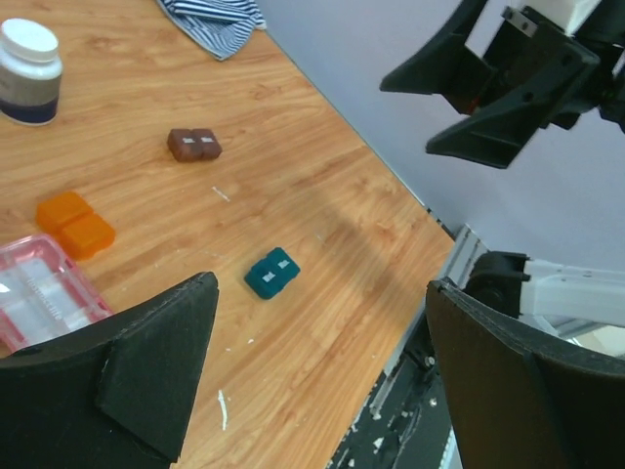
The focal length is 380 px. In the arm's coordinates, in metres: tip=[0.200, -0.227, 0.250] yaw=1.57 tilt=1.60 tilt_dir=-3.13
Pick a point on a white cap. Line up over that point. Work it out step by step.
White cap: pixel (26, 39)
Spot straight below the gripper: (160, 427)
Error right in the picture ≈ -0.213 m
Error up in the picture ≈ 0.249 m
Picture right, in the arm's axes = (cos(yaw), sin(yaw)) = (cos(1.57), sin(1.57)) = (0.001, 1.000)
Picture up, in the arm's axes = (-sin(yaw), cos(yaw)) = (-1.000, 0.001)
Move = error right × picture right + error up × picture up = -0.213 × (0.001, 1.000) + 0.249 × (-1.000, 0.001) = (-0.249, -0.213) m
Target = tip + move = (0.200, -0.227) + (-0.249, -0.213) = (-0.049, -0.440) m
Length of the move = √((-0.249)² + (-0.213)²) = 0.328 m
Lined up before the move (within 0.02 m)? 0.328 ≥ 0.02, so no
